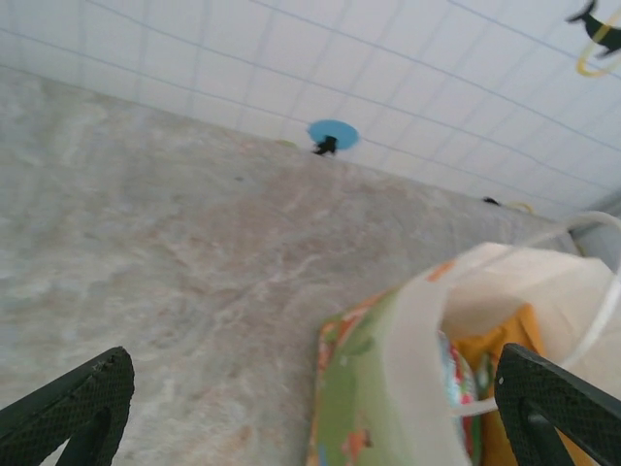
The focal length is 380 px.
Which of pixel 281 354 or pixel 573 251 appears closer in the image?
pixel 281 354

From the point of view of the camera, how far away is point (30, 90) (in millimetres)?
491

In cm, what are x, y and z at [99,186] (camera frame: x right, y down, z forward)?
(-25.4, -5.8, 45.6)

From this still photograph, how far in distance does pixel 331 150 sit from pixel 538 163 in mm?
398

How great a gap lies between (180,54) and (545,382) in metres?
0.56

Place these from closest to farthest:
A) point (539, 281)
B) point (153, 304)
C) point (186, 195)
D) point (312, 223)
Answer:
point (539, 281), point (153, 304), point (186, 195), point (312, 223)

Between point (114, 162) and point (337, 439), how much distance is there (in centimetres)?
41.4

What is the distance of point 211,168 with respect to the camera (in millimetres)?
538

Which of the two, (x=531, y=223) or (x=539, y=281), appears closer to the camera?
(x=539, y=281)

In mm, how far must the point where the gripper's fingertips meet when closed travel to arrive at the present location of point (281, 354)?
355

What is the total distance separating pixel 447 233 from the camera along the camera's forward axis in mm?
665

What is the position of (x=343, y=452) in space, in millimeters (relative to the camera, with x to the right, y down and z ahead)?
(25, 159, 276)

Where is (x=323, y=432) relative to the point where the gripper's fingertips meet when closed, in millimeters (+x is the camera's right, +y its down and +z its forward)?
(11, 136, 229)

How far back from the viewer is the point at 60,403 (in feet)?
0.23

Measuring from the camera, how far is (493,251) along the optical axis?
0.821 ft

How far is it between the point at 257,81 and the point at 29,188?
0.32 m

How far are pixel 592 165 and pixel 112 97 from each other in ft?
2.78

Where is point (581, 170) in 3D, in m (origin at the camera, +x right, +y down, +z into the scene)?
(0.531, -0.126, 0.734)

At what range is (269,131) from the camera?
629 millimetres

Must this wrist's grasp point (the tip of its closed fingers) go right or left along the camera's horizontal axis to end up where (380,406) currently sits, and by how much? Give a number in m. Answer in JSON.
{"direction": "right", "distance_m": 0.042}

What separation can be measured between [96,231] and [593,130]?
0.79 meters

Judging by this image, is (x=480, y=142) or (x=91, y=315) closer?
(x=91, y=315)

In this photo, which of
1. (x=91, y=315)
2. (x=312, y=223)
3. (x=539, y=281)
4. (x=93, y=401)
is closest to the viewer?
(x=93, y=401)

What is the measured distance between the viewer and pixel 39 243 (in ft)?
1.30

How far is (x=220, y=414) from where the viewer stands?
377 millimetres

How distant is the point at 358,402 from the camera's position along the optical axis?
26.5 cm

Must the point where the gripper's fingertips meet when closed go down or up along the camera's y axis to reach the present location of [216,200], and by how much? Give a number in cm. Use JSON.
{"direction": "up", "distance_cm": 7.9}
